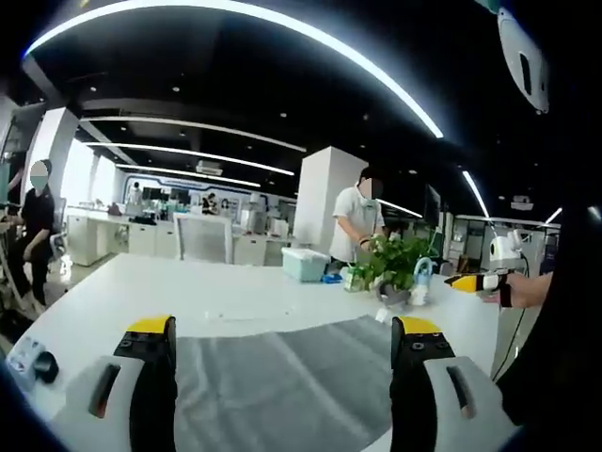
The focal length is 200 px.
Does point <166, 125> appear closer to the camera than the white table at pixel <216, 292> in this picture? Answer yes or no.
no

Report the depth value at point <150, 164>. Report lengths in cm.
497.3 centimetres

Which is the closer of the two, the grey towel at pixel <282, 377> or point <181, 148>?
the grey towel at pixel <282, 377>

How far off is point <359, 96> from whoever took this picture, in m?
2.113 metres

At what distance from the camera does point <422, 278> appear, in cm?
69.1 centimetres

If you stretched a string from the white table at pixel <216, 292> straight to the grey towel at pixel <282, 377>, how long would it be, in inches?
17.0 inches

